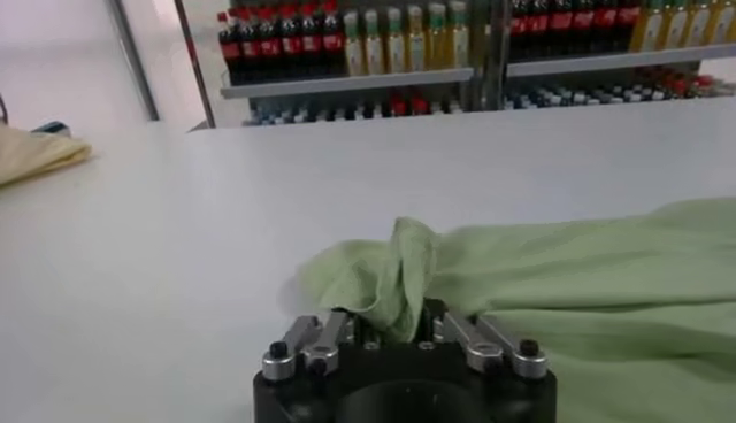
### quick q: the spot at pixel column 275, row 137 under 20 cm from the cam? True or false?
False.

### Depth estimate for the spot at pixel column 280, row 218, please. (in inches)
I'd say 13.9 in.

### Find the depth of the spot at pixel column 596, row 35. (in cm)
Maybe 126.4 cm.

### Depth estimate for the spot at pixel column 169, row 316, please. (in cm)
The depth is 25.4 cm.

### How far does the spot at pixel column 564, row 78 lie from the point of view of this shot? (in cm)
It's 148.6 cm away.

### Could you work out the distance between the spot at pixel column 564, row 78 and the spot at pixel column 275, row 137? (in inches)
I get 54.0 in.

